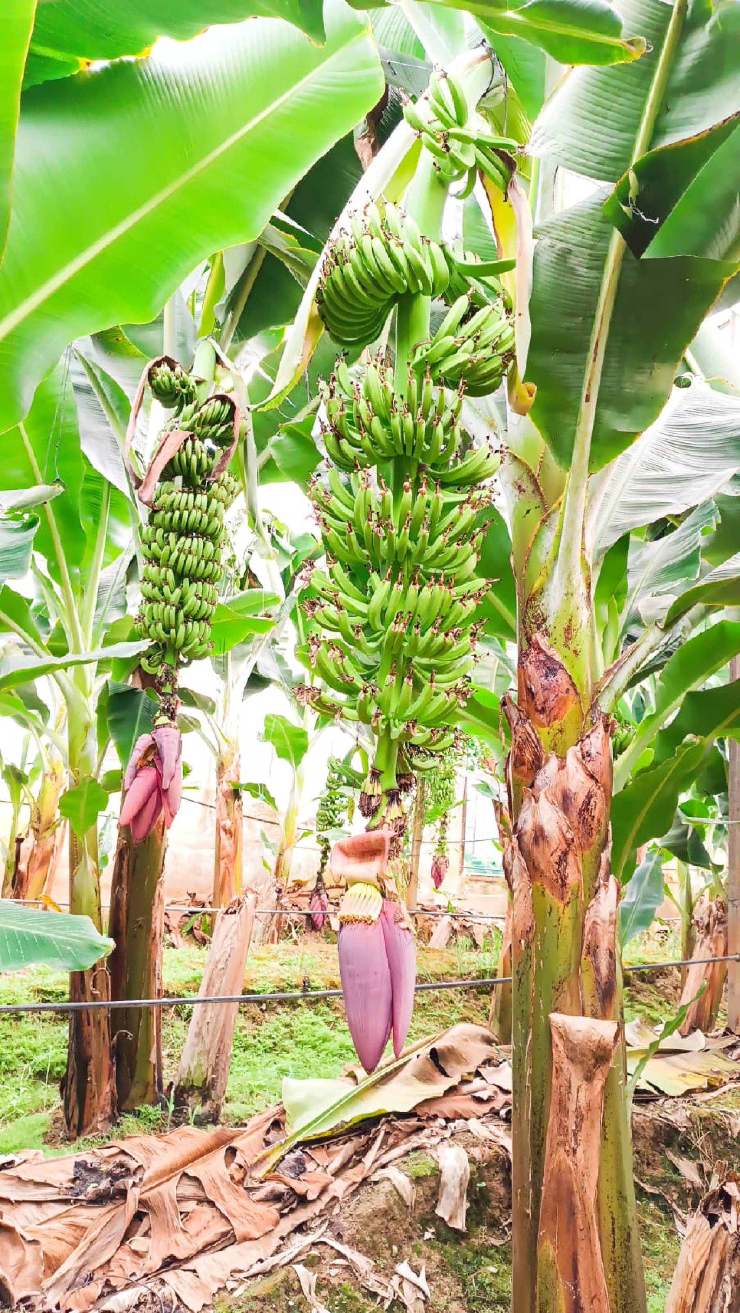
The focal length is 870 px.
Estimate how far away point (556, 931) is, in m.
1.79
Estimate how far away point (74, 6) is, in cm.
154.7
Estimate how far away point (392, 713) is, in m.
1.36
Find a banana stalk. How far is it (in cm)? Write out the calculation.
Location: (403, 529)
Edge pixels: (372, 1065), (434, 72)
Size in the image = √((434 − 372)² + (1065 − 72)²) = 995 px
Real size ≈ 162.9 cm
Distance = focal length × real size / size in the image = 870 × 162.9 / 995 = 142.4 cm
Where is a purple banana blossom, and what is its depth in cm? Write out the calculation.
Location: (374, 951)
Edge pixels: (364, 835), (374, 1069)
Size in the image = √((374 − 364)² + (1069 − 835)²) = 234 px
Real size ≈ 32.4 cm
Distance = focal length × real size / size in the image = 870 × 32.4 / 234 = 120.5 cm
